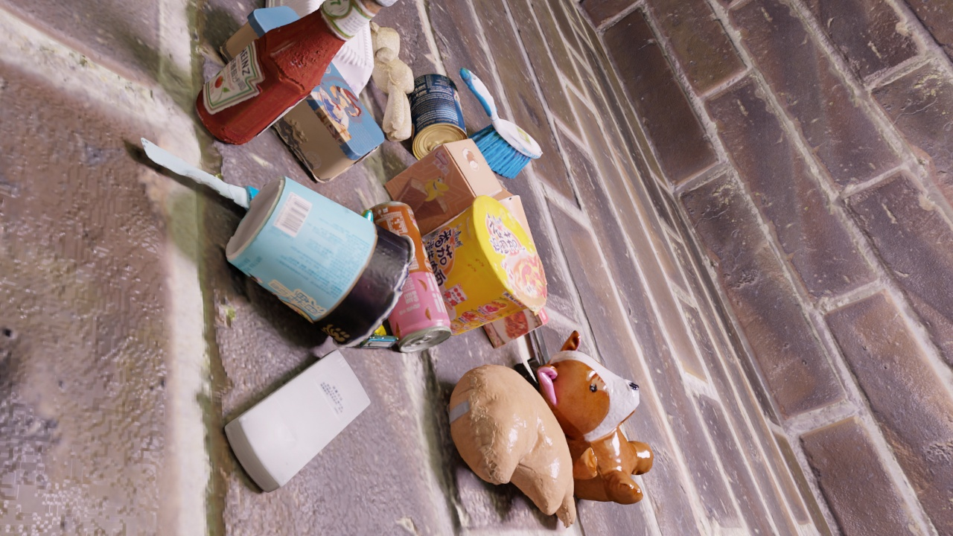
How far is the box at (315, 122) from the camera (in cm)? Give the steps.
Endpoints: (249, 13), (359, 162)
Physical size ≈ 18.8 cm
Apparent size = sqrt((359 - 249)^2 + (162 - 13)^2) = 185 px
Focal length ≈ 680 px
Distance from the camera = focal length * physical size / apparent size = 680 * 18.8 / 185 = 69.1 cm
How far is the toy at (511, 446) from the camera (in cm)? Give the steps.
Endpoints: (452, 391), (576, 516)
Physical size ≈ 18.4 cm
Apparent size = sqrt((576 - 452)^2 + (516 - 391)^2) = 176 px
Distance from the camera = focal length * physical size / apparent size = 680 * 18.4 / 176 = 71.1 cm
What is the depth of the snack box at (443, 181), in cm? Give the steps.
Endpoints: (391, 199), (475, 145)
Physical size ≈ 12.2 cm
Apparent size = sqrt((475 - 391)^2 + (199 - 145)^2) = 100 px
Distance from the camera = focal length * physical size / apparent size = 680 * 12.2 / 100 = 83.0 cm
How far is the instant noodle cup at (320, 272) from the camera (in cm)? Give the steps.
Endpoints: (241, 219), (396, 304)
Physical size ≈ 14.3 cm
Apparent size = sqrt((396 - 241)^2 + (304 - 219)^2) = 177 px
Distance from the camera = focal length * physical size / apparent size = 680 * 14.3 / 177 = 54.9 cm
